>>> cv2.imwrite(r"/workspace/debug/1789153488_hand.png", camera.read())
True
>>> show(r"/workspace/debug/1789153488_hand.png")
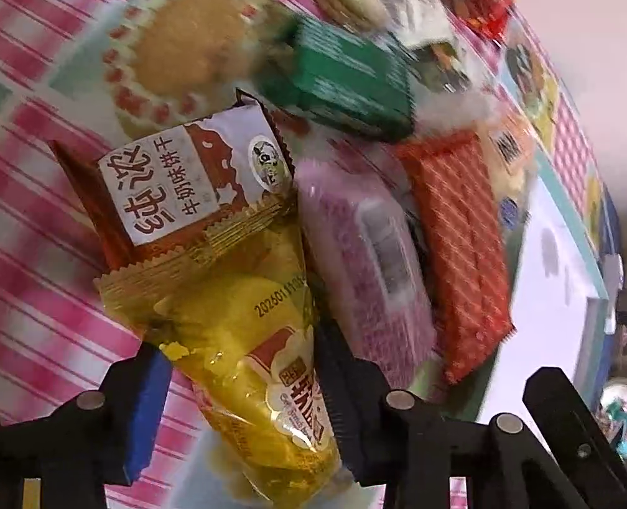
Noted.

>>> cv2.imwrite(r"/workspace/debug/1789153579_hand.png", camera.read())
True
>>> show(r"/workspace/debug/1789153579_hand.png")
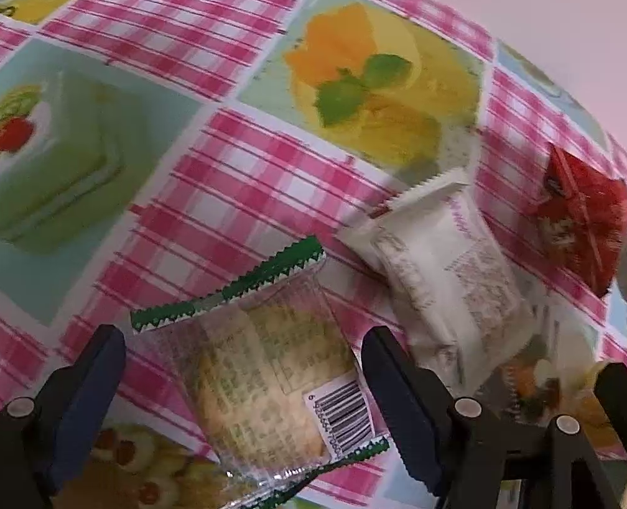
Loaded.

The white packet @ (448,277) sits 5.3 inches from the camera.
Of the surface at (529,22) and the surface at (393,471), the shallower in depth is the surface at (393,471).
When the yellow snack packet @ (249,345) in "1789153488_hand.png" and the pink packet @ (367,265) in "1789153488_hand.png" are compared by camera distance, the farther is the pink packet.
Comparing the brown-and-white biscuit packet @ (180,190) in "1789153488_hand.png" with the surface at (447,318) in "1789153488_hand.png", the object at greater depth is the surface at (447,318) in "1789153488_hand.png".
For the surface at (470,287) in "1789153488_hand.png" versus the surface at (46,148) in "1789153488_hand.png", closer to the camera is the surface at (46,148) in "1789153488_hand.png".
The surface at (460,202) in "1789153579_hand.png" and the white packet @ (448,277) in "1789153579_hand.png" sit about 1.3 inches from each other.
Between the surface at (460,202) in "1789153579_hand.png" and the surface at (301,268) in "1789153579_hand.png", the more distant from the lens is the surface at (460,202) in "1789153579_hand.png".
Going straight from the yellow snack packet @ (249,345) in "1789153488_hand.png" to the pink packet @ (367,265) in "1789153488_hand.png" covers 1.7 inches.
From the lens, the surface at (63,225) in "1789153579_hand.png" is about 4.7 inches away.
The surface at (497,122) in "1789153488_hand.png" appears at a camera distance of 7.7 inches.
